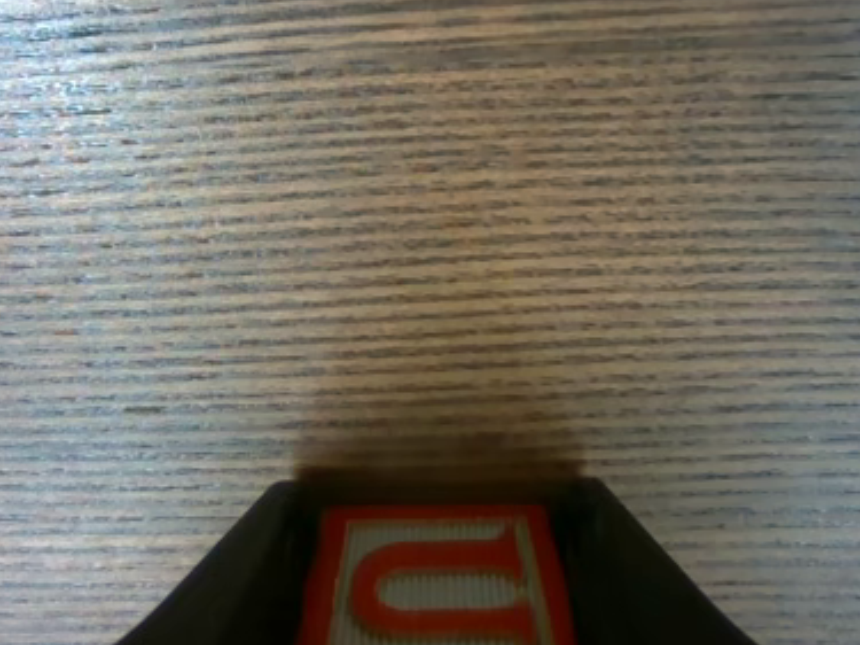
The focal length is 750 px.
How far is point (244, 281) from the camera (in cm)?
9.0
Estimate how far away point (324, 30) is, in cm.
8.2
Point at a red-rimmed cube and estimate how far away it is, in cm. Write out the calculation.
Position in the image: (436, 593)
Endpoints: (308, 587), (563, 587)
Size in pixels = 563 − 308 = 255 px
Physical size ≈ 2.8 cm
Depth = focal length × physical size / size in pixels = 750 × 2.8 / 255 = 8.2 cm
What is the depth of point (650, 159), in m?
0.085
